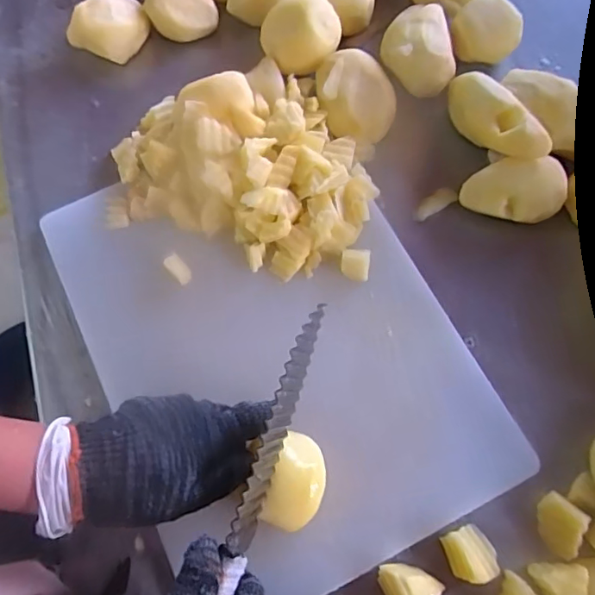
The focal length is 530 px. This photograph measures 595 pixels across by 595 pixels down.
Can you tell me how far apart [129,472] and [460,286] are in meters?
0.281

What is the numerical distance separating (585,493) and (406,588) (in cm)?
14.1

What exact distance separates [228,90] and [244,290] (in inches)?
6.21

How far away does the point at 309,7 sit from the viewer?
445 millimetres

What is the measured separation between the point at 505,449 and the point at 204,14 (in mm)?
445

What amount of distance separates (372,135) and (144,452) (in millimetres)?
308

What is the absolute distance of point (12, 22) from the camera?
524 mm

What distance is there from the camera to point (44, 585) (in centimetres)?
30.3

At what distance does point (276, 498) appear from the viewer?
1.094 feet

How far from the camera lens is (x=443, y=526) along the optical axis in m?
0.354

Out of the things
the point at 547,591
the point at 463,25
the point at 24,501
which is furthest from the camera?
the point at 463,25

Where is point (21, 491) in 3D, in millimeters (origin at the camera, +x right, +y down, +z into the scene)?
(-145, 102, 276)

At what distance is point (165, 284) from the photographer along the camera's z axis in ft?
1.412

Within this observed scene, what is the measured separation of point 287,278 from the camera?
0.413 metres

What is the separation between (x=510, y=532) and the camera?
1.191 feet

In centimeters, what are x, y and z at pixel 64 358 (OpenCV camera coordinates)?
(-18.6, 4.9, 42.2)

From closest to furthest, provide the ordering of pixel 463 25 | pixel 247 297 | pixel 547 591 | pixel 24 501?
pixel 24 501 < pixel 547 591 < pixel 247 297 < pixel 463 25

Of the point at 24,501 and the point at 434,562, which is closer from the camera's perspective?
the point at 24,501

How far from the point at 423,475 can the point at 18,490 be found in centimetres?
24.9

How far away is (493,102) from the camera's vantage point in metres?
0.414

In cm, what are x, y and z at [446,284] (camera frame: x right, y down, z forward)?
(12.0, -1.0, 42.5)

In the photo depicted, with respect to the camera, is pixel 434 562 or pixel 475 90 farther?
pixel 475 90

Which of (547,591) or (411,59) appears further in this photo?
(411,59)
